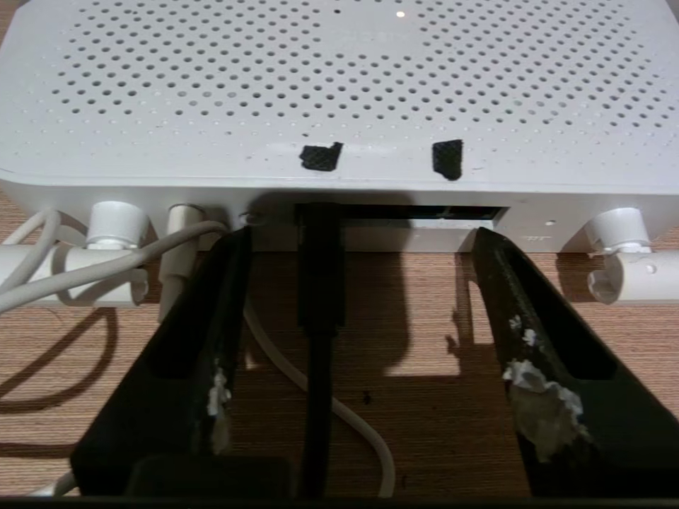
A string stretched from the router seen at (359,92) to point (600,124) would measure 6.1 cm.
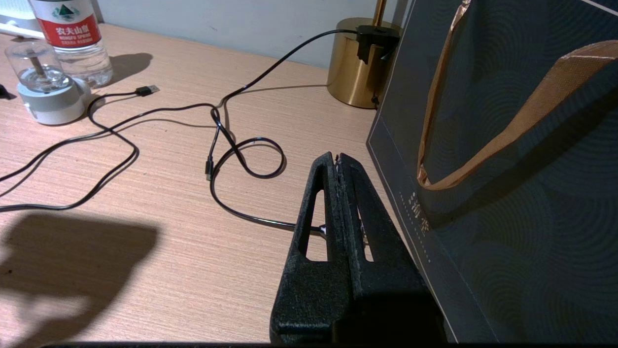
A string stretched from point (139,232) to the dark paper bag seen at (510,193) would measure 32.3 cm.
